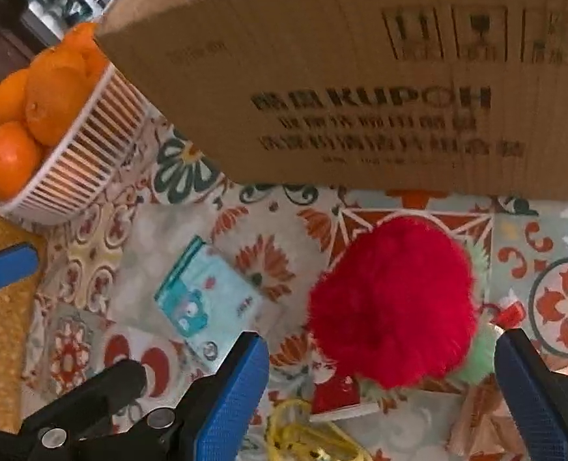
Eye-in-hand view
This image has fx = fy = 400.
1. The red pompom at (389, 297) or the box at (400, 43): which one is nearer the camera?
The box
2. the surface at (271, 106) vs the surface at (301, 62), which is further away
The surface at (271, 106)
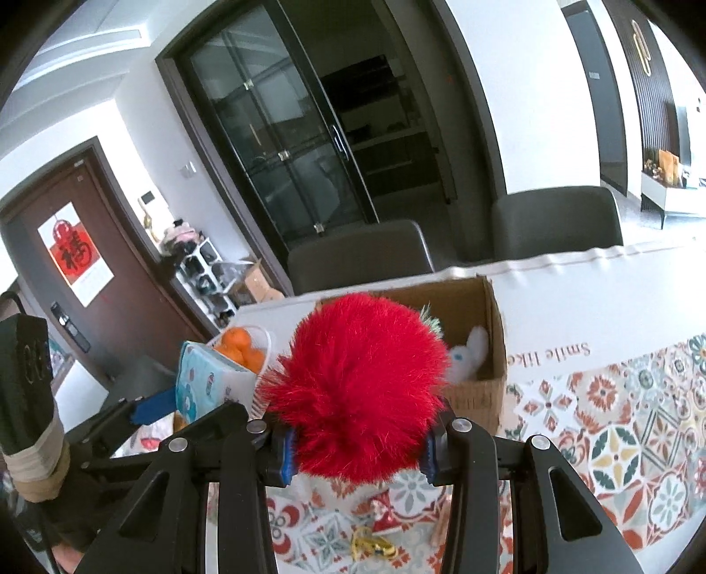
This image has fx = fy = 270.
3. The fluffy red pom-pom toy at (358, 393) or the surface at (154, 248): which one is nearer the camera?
The fluffy red pom-pom toy at (358, 393)
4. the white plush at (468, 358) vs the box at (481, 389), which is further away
The white plush
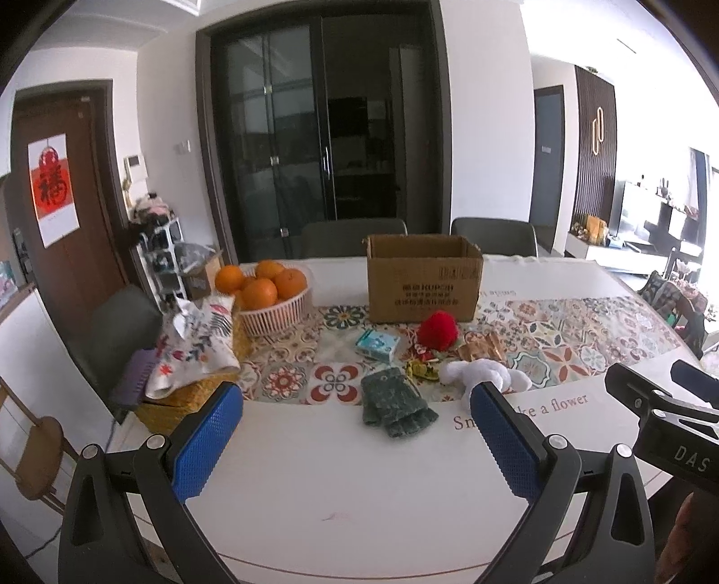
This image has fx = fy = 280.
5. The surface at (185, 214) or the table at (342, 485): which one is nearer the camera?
The table at (342, 485)
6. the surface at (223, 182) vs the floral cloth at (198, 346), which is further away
The surface at (223, 182)
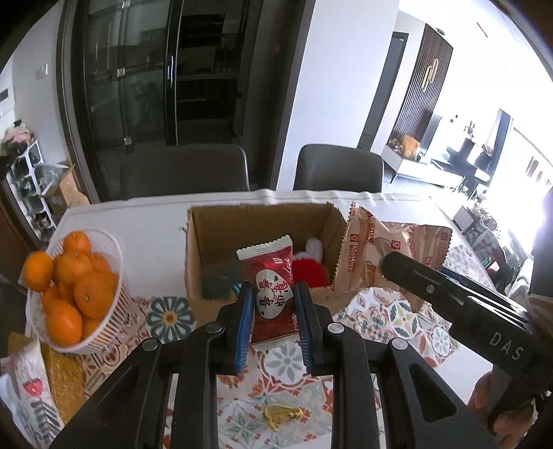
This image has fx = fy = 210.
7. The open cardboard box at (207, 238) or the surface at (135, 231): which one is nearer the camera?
The open cardboard box at (207, 238)
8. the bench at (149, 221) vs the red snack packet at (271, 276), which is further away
The bench
